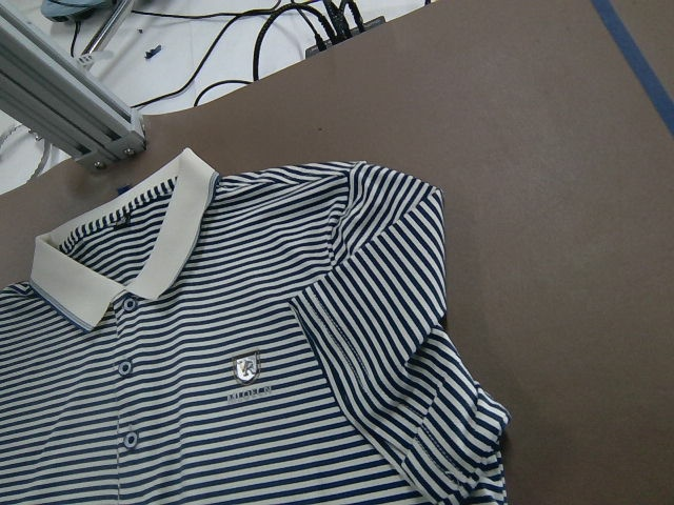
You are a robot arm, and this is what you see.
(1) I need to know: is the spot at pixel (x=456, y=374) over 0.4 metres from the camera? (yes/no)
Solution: no
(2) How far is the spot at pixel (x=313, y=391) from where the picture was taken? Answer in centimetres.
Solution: About 30.6 centimetres.
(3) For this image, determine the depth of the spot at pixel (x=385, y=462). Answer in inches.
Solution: I'd estimate 10.9 inches.
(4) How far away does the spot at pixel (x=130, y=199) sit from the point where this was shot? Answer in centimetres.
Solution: I'd estimate 41.2 centimetres.
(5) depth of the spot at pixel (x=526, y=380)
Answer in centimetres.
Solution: Maybe 26.7 centimetres.
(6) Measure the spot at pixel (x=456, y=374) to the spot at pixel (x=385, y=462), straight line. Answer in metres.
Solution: 0.066 metres
